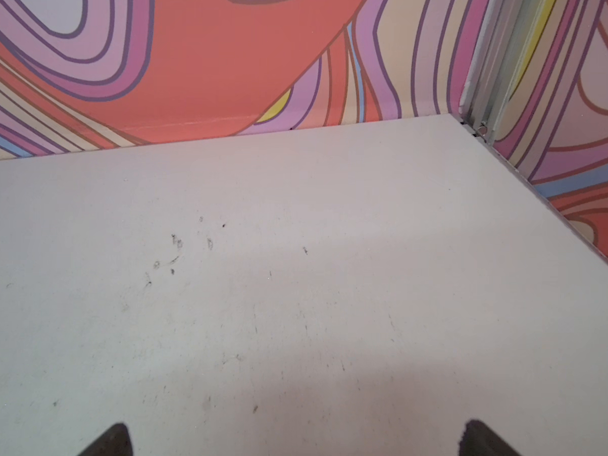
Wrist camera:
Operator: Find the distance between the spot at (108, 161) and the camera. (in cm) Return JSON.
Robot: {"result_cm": 36.6}
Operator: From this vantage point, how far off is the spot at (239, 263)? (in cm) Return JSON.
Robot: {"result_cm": 25.6}
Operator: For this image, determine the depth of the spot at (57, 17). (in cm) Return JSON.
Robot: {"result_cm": 34.7}
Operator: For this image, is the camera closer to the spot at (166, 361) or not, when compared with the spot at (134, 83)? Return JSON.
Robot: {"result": true}
